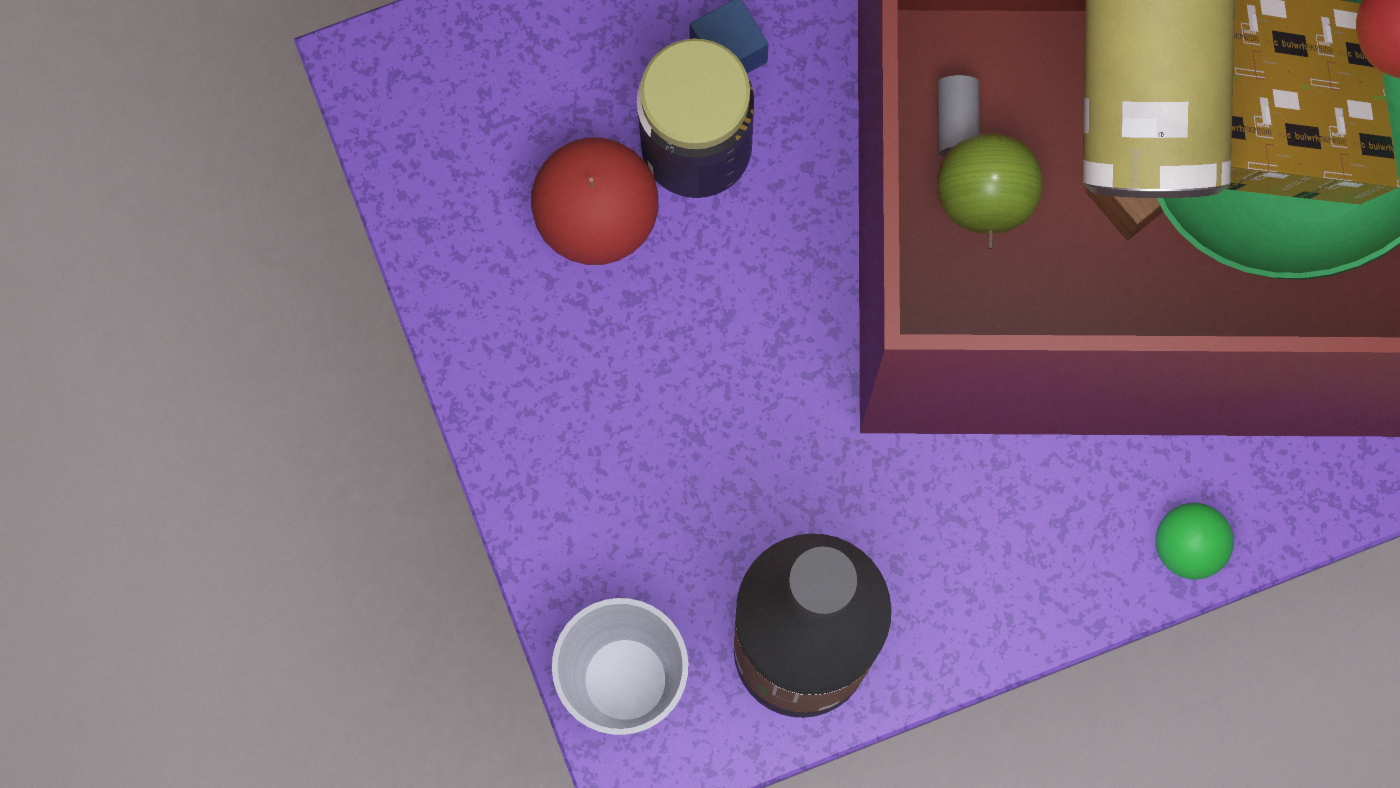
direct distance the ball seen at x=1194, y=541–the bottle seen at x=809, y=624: 0.3 meters.
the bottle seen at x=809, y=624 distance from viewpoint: 1.2 meters.
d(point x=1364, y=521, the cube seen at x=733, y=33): 0.5 meters.
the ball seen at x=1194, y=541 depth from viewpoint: 1.4 meters.
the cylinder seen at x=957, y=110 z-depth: 1.5 meters.
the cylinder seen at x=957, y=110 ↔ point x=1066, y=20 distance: 0.1 meters.
